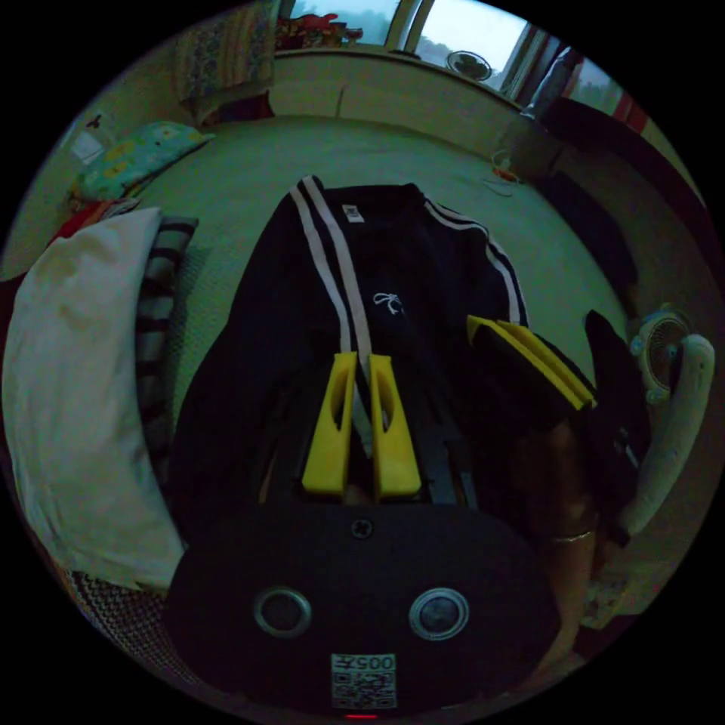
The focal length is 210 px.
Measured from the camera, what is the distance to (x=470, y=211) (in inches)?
16.34

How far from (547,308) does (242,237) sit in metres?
0.593

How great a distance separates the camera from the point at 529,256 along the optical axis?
1.310 ft

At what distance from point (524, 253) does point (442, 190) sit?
0.272 meters

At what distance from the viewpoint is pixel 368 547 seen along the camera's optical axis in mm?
43

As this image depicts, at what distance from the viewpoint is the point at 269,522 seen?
0.155 ft

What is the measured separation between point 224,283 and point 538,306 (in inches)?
21.54

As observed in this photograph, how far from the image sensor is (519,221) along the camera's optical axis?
47.3cm

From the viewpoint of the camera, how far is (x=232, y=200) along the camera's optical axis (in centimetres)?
29.1

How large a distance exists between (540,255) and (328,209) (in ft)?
1.891

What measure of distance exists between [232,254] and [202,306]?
93 millimetres

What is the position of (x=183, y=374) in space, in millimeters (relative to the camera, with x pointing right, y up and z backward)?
(-213, -5, -192)

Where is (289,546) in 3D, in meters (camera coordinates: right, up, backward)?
(-0.020, -0.047, -0.042)

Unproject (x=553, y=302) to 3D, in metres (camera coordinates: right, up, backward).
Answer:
(0.424, 0.153, -0.358)

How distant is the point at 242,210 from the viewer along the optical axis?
0.928 feet

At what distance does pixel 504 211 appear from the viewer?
472 mm

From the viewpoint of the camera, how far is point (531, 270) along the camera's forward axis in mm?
377

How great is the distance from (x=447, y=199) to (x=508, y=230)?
188 mm
